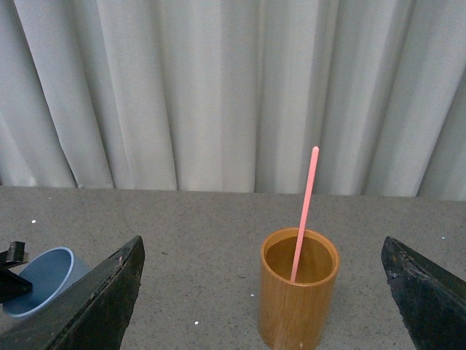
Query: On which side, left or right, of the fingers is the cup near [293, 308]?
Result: right
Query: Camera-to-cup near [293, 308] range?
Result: 0.287 meters
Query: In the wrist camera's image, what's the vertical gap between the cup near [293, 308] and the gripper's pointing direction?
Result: down: 0.185 meters
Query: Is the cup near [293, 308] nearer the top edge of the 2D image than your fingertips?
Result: no
